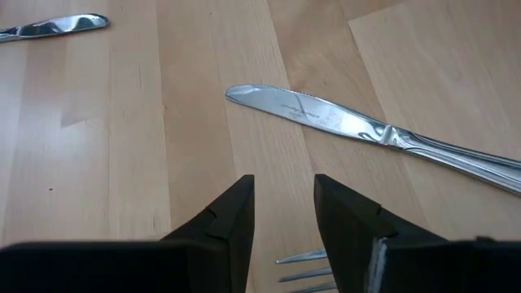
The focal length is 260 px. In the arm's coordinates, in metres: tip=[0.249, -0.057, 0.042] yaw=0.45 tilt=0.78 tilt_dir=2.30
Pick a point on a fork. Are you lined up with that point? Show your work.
Fork: at (313, 257)
Where the gripper would land, going straight down: (298, 206)
Gap right in the image ≈ 0.006 m
Gap up in the image ≈ -0.026 m
Image right, in the arm's axes = (cos(yaw), sin(yaw)) = (cos(0.45), sin(0.45)) = (0.900, 0.435)
Image up, in the arm's axes = (-sin(yaw), cos(yaw)) = (-0.435, 0.900)
Move = gap right * image right + gap up * image up = 0.006 * (0.900, 0.435) + (-0.026) * (-0.435, 0.900) = (0.017, -0.021) m
Target = tip + move = (0.249, -0.057) + (0.017, -0.021) = (0.266, -0.078) m
Distance to move = sqrt(0.017^2 + (-0.021)^2) = 0.027 m
Lined up (within 0.02 m)? 0.027 >= 0.02, so no
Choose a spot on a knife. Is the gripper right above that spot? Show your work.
Knife: at (342, 118)
Where the gripper would land, going straight down: (298, 206)
Gap right in the image ≈ 0.029 m
Gap up in the image ≈ 0.048 m
Image right, in the arm's axes = (cos(yaw), sin(yaw)) = (cos(0.45), sin(0.45)) = (0.900, 0.435)
Image up, in the arm's axes = (-sin(yaw), cos(yaw)) = (-0.435, 0.900)
Move = gap right * image right + gap up * image up = 0.029 * (0.900, 0.435) + 0.048 * (-0.435, 0.900) = (0.005, 0.056) m
Target = tip + move = (0.249, -0.057) + (0.005, 0.056) = (0.254, -0.001) m
Distance to move = sqrt(0.005^2 + 0.056^2) = 0.056 m
Lined up (within 0.02 m)? 0.056 >= 0.02, so no
